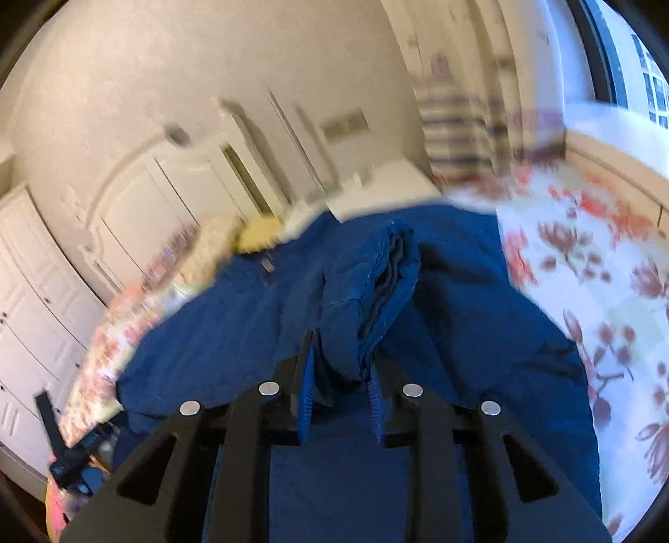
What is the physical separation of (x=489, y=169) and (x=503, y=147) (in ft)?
0.498

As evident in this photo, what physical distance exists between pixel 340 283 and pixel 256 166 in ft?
3.242

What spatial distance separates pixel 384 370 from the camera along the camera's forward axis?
0.300 ft

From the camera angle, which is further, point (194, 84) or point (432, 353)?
point (194, 84)

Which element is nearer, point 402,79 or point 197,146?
point 402,79

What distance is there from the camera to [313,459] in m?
0.132

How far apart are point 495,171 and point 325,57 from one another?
2.375 feet

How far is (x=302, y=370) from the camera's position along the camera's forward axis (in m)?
0.088

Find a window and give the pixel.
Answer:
[627, 54]

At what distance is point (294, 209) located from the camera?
970mm

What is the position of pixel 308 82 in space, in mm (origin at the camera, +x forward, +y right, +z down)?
(768, -107, -727)

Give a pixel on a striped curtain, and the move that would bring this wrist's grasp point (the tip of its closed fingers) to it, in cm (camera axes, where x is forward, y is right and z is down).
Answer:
(455, 121), offset (43.7, 32.8, -46.4)

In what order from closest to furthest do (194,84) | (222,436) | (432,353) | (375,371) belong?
1. (222,436)
2. (375,371)
3. (432,353)
4. (194,84)

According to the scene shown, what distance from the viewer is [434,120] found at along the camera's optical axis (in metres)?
0.608

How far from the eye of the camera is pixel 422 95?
0.586 metres

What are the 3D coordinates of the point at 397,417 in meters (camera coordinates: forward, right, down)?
(0.069, 0.018, 0.043)

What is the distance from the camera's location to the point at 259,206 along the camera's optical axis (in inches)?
42.52

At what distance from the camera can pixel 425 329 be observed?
0.169 meters

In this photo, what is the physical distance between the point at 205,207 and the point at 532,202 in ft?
4.007

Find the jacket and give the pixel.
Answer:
[460, 334]
